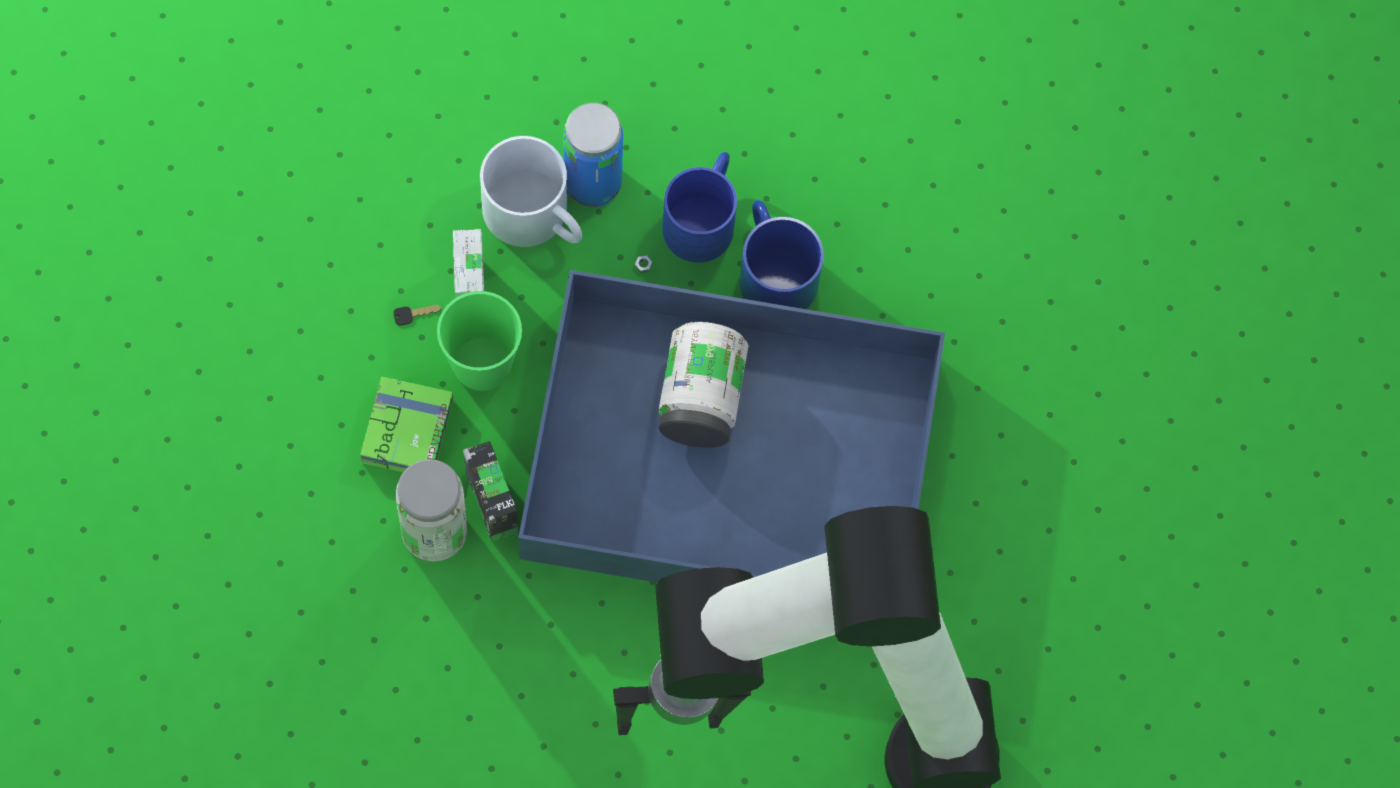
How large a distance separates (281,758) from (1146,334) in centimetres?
102.5

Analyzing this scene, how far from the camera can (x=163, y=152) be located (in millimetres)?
3666

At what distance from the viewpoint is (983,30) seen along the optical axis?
3.749m

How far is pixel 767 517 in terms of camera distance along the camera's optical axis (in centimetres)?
354.6

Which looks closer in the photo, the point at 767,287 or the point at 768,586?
the point at 768,586

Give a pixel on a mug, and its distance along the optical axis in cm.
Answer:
[526,193], 366.0 cm

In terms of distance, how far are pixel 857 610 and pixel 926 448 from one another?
2.486 feet

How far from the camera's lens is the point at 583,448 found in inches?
140.33

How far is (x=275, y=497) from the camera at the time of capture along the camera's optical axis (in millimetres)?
3537

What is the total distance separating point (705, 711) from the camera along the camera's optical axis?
10.152ft

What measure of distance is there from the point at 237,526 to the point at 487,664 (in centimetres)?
30.2

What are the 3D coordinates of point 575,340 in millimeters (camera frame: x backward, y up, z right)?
(-3605, 57, -133)

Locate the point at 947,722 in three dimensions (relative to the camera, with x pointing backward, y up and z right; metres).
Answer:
(-3.173, -0.309, 0.233)

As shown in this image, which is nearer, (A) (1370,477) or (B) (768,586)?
(B) (768,586)

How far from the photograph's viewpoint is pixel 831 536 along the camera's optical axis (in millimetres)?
2802

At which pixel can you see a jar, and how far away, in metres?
(593, 154), 3.528 metres

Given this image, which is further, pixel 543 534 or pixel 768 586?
pixel 543 534

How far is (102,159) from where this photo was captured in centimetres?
366.0

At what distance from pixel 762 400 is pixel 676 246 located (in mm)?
192
